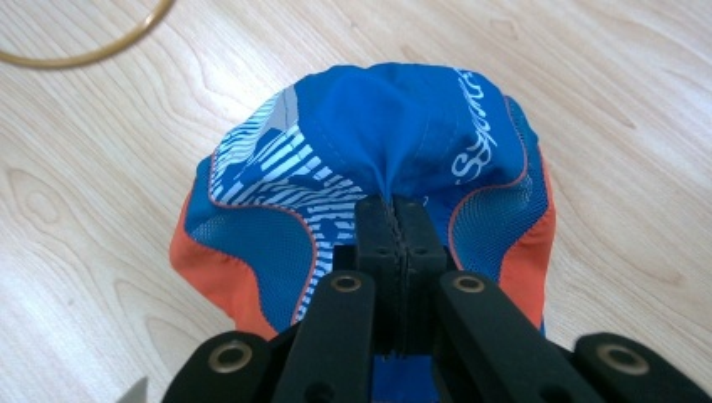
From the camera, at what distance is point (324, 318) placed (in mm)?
61

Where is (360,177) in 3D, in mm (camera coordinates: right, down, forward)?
(2, -8, 116)

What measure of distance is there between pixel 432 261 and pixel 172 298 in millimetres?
178

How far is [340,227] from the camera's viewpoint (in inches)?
5.03

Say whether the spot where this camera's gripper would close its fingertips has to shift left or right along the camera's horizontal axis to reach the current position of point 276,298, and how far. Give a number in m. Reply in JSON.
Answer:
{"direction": "left", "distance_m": 0.038}

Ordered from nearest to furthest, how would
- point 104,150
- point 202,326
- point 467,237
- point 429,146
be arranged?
point 429,146
point 467,237
point 202,326
point 104,150

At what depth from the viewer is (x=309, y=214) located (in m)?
0.13

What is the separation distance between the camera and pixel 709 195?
0.22 m

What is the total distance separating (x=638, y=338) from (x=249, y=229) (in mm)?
217

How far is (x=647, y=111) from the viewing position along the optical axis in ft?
0.74

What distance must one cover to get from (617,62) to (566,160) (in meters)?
0.08

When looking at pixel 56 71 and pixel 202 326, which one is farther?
pixel 56 71

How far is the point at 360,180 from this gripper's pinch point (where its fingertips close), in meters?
0.02

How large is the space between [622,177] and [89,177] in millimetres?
321

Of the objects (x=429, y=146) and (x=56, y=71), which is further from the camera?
(x=56, y=71)

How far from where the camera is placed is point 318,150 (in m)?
0.11

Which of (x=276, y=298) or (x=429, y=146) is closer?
(x=429, y=146)

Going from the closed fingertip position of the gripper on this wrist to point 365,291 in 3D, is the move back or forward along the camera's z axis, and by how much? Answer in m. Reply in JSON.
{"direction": "back", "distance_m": 0.044}

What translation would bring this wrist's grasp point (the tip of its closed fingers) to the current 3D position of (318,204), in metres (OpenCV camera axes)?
(-0.022, -0.006, 0.014)

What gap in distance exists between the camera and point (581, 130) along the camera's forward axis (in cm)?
22.4

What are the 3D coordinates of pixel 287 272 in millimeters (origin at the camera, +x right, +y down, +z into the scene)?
(-25, 26, 135)

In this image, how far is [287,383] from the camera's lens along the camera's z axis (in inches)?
1.89

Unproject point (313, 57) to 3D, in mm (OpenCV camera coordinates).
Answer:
(-27, -92, 234)

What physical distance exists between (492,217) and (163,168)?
7.41 inches

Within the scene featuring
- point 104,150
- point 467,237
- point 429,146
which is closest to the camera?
point 429,146

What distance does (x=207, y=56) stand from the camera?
0.23 meters
